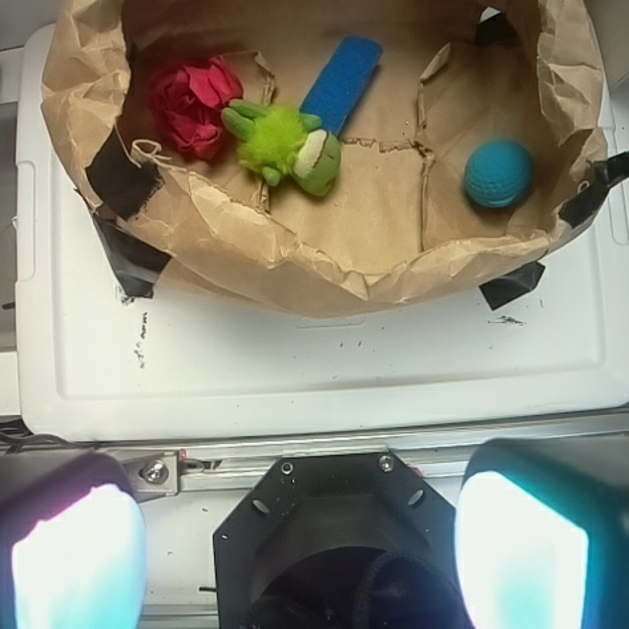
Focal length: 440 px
less depth (the paper bag vs the blue ball) = The paper bag.
the blue ball measured width = 38 millimeters.
